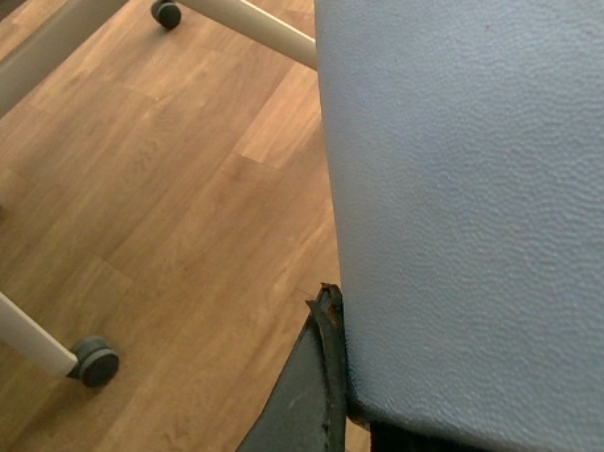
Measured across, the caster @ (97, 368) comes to 4.9 centimeters.
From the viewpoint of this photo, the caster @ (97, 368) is 66.9 centimeters away.
